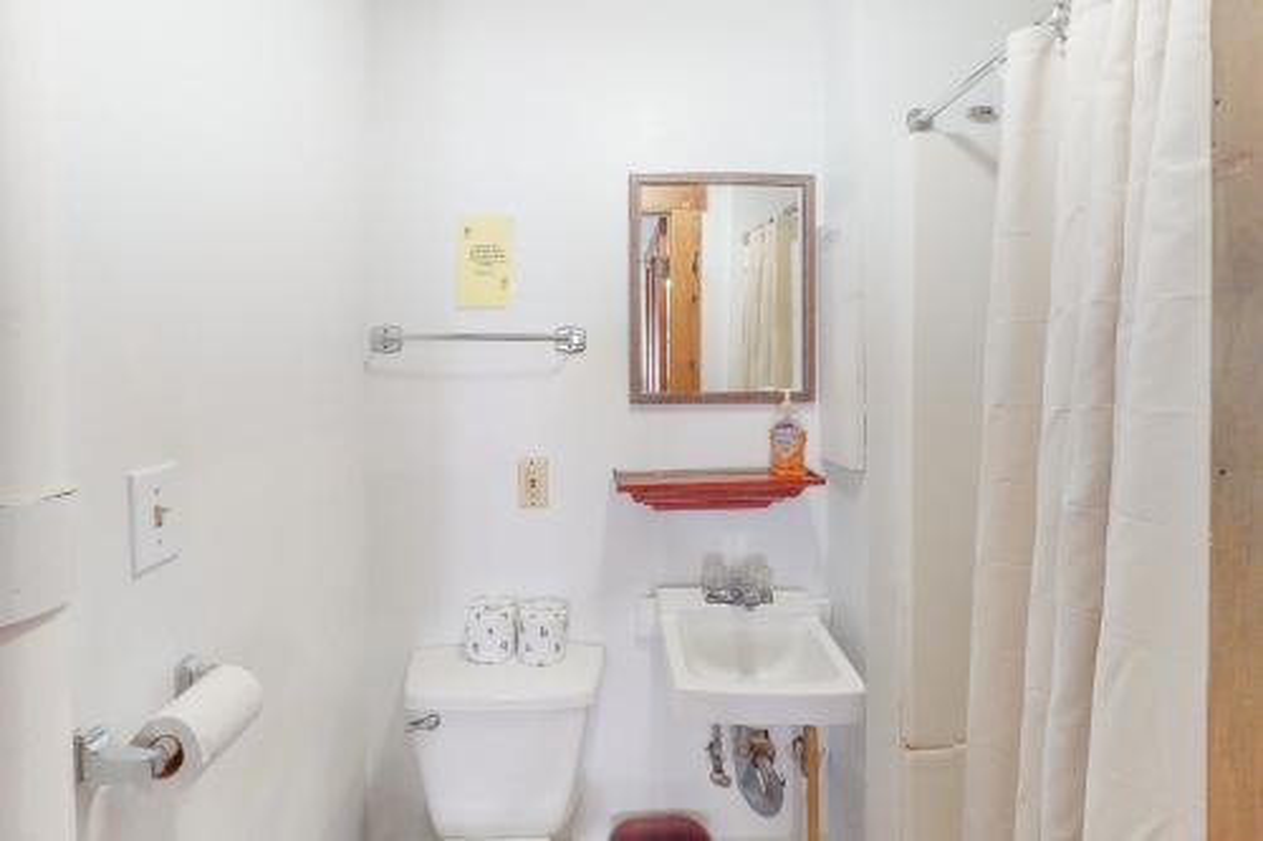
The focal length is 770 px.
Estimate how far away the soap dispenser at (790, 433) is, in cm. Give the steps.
Endpoints: (787, 389), (787, 477)
Physical size ≈ 20.1 cm
Size in pixels = 477 − 389 = 88 px
Depth = focal length × physical size ÷ size in pixels = 770 × 20.1 ÷ 88 = 175.9 cm
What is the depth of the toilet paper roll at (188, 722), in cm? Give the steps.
Endpoints: (249, 670), (154, 777)
Physical size ≈ 16.0 cm
Size in pixels = √((249 − 154)² + (777 − 670)²) = 143 px
Depth = focal length × physical size ÷ size in pixels = 770 × 16.0 ÷ 143 = 86.2 cm
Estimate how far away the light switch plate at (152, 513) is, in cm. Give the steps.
Endpoints: (150, 466), (155, 569)
Physical size ≈ 11.9 cm
Size in pixels = √((155 − 150)² + (569 − 466)²) = 103 px
Depth = focal length × physical size ÷ size in pixels = 770 × 11.9 ÷ 103 = 89.0 cm
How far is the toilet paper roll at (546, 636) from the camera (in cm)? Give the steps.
Endpoints: (541, 597), (541, 666)
Physical size ≈ 15.3 cm
Size in pixels = 666 − 597 = 69 px
Depth = focal length × physical size ÷ size in pixels = 770 × 15.3 ÷ 69 = 170.7 cm
